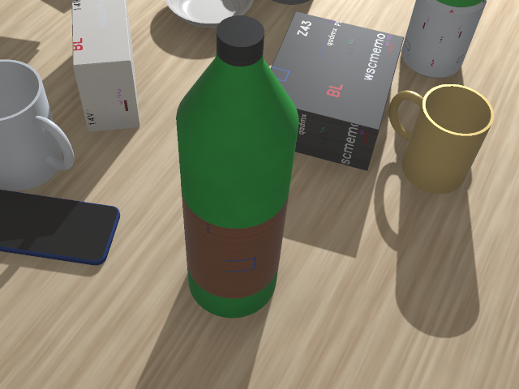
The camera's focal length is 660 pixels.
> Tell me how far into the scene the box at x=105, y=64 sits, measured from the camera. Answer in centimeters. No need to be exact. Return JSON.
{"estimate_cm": 69}
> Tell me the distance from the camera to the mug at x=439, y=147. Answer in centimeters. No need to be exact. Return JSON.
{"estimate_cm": 68}
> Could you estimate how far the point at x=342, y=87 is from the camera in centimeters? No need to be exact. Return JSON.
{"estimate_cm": 73}
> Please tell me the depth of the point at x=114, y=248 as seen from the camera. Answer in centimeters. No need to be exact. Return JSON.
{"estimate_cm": 68}
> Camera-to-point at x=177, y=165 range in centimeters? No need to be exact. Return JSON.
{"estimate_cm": 74}
